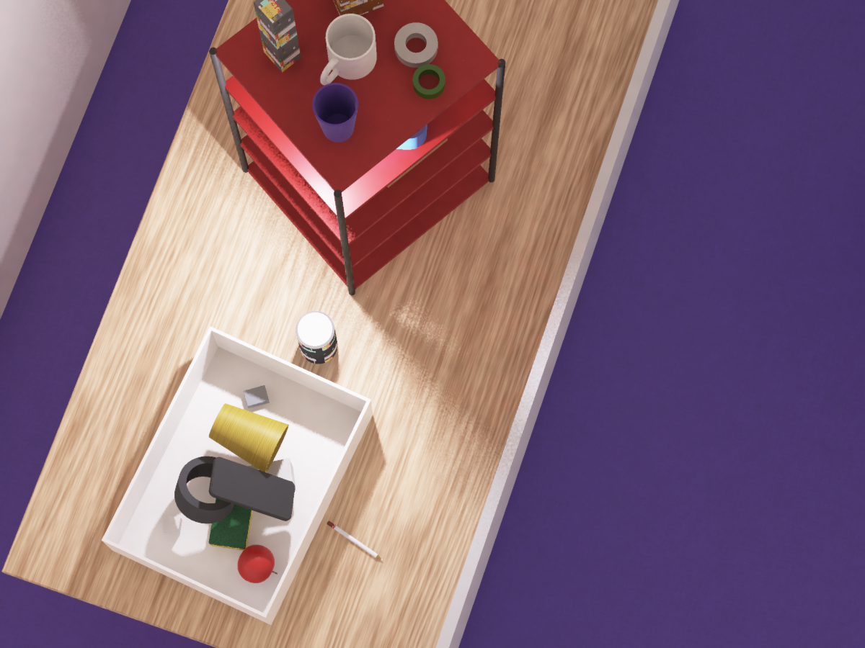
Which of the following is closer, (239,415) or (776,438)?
(239,415)

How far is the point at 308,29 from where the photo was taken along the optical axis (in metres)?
3.17

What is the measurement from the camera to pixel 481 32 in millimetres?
3779

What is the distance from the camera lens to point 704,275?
14.141ft

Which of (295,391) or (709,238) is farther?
(709,238)

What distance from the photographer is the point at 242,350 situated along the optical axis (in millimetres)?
3563

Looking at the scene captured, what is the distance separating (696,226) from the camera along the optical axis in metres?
4.34

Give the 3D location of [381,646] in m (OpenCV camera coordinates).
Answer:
(-0.085, 0.542, 3.510)

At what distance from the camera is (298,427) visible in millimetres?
3598

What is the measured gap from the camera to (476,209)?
369.7 centimetres

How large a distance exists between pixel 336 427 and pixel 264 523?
205 millimetres

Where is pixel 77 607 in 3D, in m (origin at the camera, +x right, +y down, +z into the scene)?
(-0.704, 0.562, 4.144)

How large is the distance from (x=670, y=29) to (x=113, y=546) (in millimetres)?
1749

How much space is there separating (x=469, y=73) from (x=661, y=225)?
1.27 m

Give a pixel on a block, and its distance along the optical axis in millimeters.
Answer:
[256,397], 3591 millimeters

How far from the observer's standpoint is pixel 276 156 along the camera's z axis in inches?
134.50

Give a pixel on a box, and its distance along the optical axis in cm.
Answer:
(277, 32), 300.8 cm

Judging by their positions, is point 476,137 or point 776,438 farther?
point 776,438

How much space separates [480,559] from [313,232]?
2.143 ft
